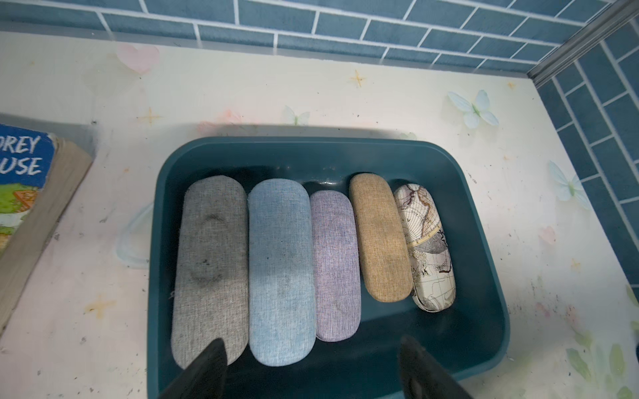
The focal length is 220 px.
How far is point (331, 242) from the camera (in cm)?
25.1
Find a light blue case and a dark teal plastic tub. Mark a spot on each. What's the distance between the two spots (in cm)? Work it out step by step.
Light blue case: pixel (280, 227), depth ≈ 20.7 cm
Dark teal plastic tub: pixel (464, 334), depth ≈ 26.4 cm
Gap in the image plane ≈ 24.3 cm
Depth gap = 26.4 − 20.7 = 5.7 cm
Distance = √(gap in the image plane² + depth gap²) = √(24.3² + 5.7²) = 25.0 cm
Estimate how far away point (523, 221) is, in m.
0.389
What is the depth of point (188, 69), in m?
0.322
